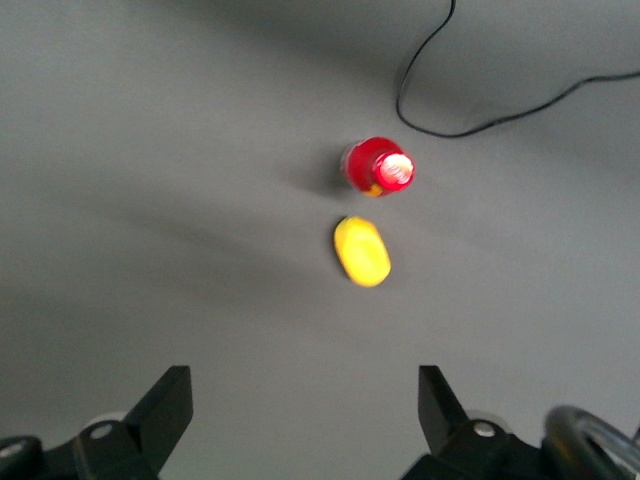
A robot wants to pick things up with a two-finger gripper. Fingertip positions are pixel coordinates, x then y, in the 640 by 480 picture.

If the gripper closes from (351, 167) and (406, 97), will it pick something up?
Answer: No

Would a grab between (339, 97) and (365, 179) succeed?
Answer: No

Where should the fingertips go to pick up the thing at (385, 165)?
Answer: [[366, 129], [390, 208]]

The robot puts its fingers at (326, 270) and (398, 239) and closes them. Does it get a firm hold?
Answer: Yes

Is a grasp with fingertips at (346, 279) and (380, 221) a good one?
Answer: Yes

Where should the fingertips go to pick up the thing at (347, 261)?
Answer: [[331, 261], [388, 236]]

